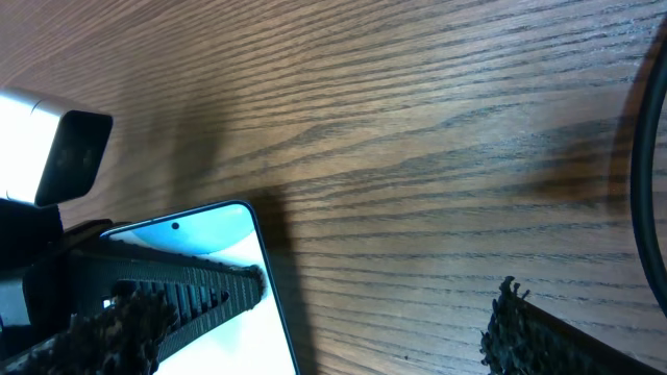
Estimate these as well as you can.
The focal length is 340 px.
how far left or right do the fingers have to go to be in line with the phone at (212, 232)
Left 2.3 inches.
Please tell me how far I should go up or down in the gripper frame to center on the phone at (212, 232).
Down 0.8 inches.
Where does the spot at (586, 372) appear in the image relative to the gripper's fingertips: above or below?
Below.
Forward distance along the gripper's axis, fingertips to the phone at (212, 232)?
Around 2.8 inches.
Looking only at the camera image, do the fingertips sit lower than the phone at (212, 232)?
Yes.
